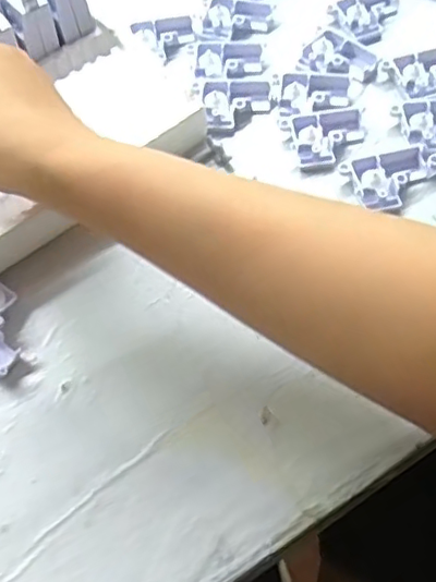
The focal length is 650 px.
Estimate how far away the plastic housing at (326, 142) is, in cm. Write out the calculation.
Edges: (288, 139), (364, 139)
Physical size ~ 4.6 cm
Size in pixels = 364 - 288 = 76 px
Distance from the camera = focal length * physical size / size in pixels = 650 * 4.6 / 76 = 39.3 cm
